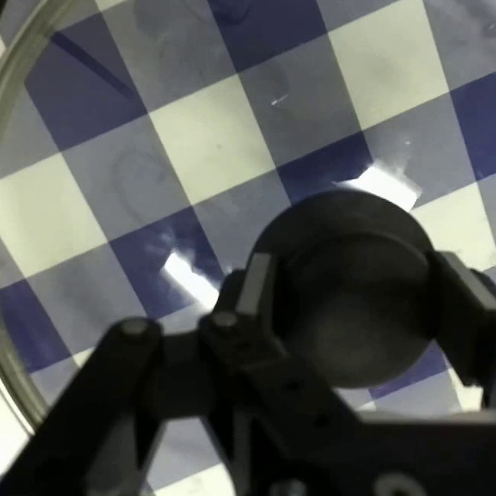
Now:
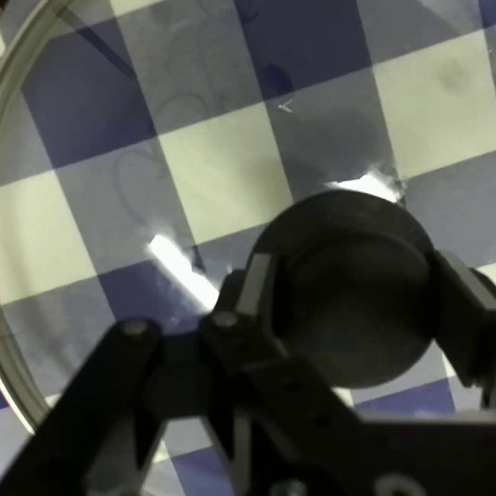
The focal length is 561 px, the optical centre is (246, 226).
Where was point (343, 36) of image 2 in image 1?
[315, 24]
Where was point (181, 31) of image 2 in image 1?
[171, 34]
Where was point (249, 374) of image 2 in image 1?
on the gripper
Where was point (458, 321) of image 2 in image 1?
on the gripper
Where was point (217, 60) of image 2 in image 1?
[206, 56]
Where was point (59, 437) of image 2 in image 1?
on the gripper
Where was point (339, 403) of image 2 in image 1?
on the gripper
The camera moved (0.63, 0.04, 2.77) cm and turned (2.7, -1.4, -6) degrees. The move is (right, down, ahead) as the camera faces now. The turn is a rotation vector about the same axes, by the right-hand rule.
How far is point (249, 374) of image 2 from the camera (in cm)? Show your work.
Same point in image 1: it moves with the camera, so can't triangulate
Depth by eye ≈ 10.2 cm
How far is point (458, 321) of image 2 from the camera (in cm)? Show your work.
Same point in image 1: it moves with the camera, so can't triangulate
Depth by eye ≈ 13.9 cm
